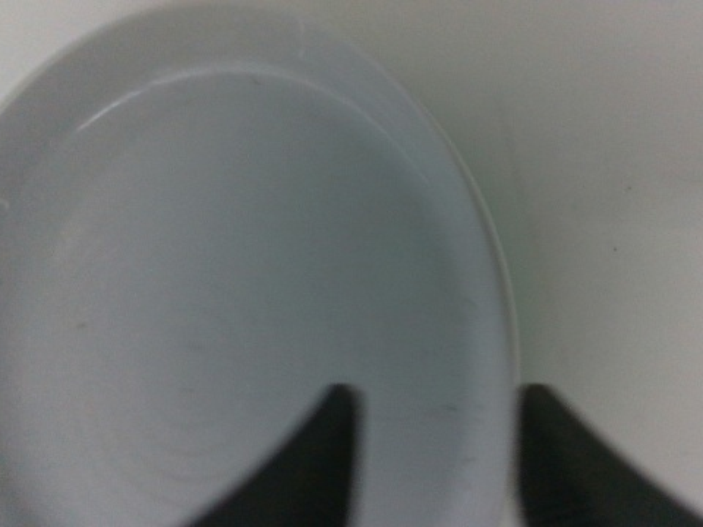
<question>So how far away from us is the spot at pixel (672, 251) in this picture?</question>
<answer>16 cm</answer>
<question>How far is the spot at pixel (384, 172) from where the picture was taken?</question>
<answer>18 cm</answer>
<question>dist the spot at pixel (239, 56) to the spot at pixel (384, 172)?</question>
<answer>6 cm</answer>
